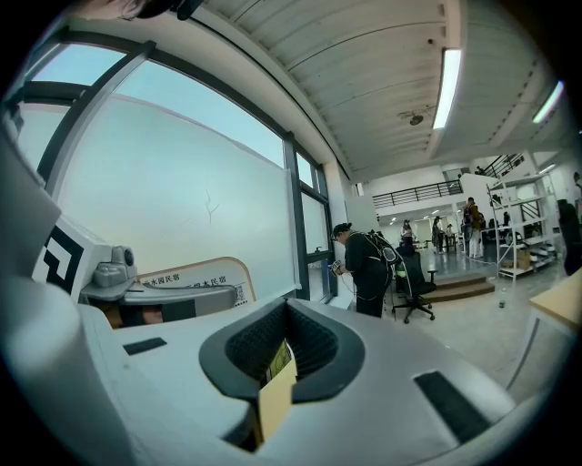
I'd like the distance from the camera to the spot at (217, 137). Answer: Approx. 791 millimetres.
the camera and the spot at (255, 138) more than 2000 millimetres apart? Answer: No.
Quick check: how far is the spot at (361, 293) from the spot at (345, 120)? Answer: Approx. 2274 millimetres.
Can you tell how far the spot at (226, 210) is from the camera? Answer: Approx. 811 millimetres.
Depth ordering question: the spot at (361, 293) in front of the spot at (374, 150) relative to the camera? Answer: Yes.
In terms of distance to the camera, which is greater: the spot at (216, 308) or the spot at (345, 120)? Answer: The spot at (345, 120).
